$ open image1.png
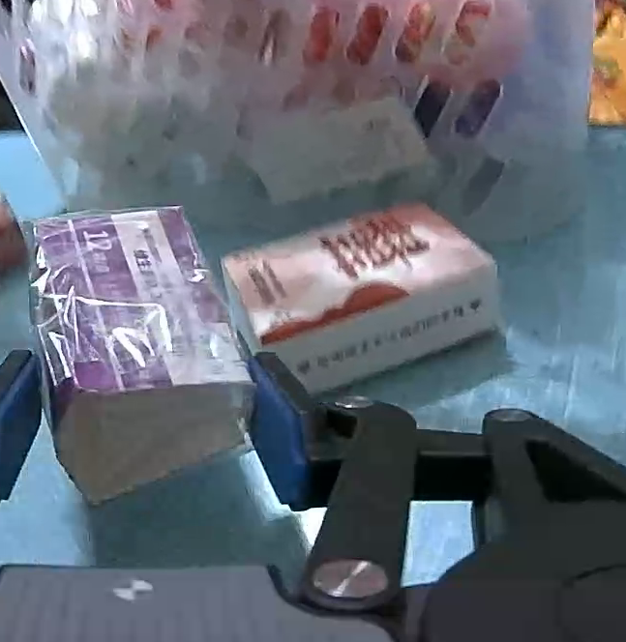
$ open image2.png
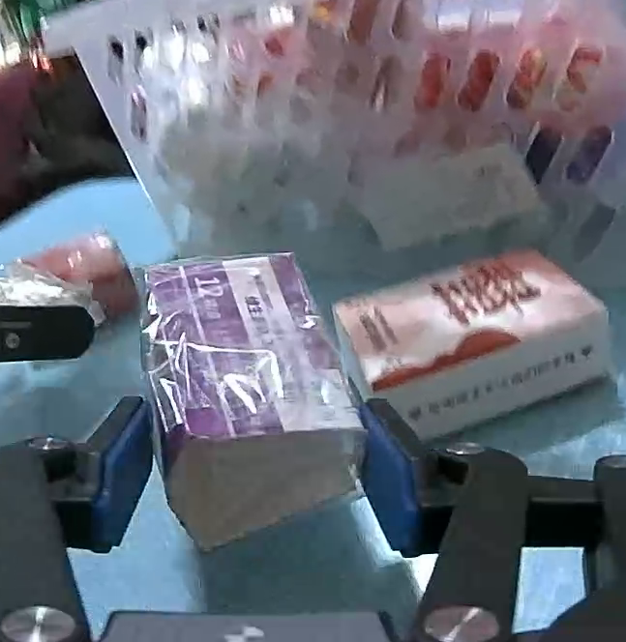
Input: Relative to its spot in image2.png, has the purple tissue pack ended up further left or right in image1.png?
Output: left
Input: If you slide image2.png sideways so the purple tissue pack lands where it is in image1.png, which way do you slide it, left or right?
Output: left
